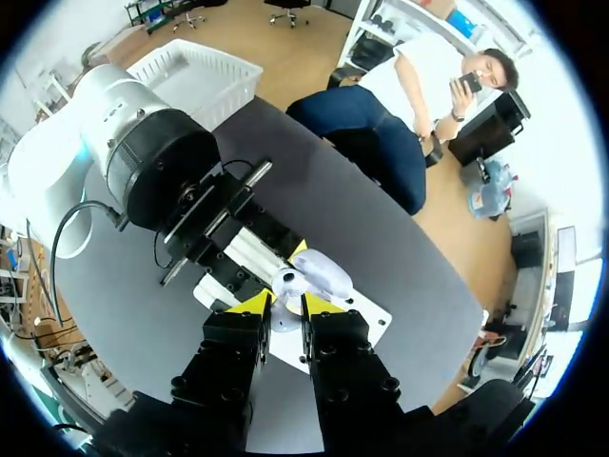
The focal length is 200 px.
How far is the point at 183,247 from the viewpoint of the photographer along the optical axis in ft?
0.419

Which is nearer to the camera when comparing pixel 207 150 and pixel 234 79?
pixel 207 150

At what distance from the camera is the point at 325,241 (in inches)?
12.53

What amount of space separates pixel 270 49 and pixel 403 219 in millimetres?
2011

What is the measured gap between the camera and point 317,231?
12.57 inches

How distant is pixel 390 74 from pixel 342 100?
0.980ft

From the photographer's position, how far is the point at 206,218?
13.7 centimetres

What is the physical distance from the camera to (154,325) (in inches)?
9.65

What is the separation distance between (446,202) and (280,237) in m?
1.716

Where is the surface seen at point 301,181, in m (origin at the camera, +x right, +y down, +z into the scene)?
(0.013, -0.068, 0.334)

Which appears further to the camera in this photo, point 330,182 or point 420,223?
point 420,223

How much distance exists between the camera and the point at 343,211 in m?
0.333

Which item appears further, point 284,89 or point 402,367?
point 284,89

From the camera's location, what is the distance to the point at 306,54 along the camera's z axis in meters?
1.451

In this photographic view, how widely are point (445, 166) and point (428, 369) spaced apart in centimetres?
174.3

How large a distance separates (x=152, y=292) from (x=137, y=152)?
287 mm

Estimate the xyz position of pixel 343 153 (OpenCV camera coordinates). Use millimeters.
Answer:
(212, -288, 798)

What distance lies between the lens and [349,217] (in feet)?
1.092

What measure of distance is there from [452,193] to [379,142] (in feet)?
3.942

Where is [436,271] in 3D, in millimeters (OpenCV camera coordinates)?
(300, 105, 337)

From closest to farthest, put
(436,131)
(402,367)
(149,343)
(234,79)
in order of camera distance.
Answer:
(149,343) → (402,367) → (234,79) → (436,131)

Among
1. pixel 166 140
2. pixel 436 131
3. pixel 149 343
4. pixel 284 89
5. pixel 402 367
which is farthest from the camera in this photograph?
pixel 284 89

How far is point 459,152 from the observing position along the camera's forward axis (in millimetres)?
1391
